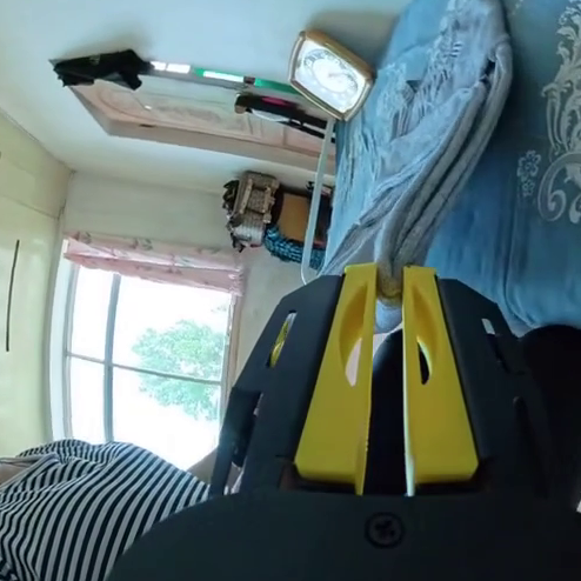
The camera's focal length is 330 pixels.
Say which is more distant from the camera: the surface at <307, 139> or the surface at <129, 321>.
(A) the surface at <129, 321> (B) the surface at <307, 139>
(A)
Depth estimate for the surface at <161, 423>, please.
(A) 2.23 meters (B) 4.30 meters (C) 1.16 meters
(B)
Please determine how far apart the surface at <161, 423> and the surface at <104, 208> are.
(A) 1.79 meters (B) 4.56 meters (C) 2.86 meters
(C)
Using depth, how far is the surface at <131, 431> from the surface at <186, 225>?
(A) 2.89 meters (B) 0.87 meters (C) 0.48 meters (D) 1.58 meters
(A)
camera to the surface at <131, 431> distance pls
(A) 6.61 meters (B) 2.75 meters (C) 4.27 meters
(C)
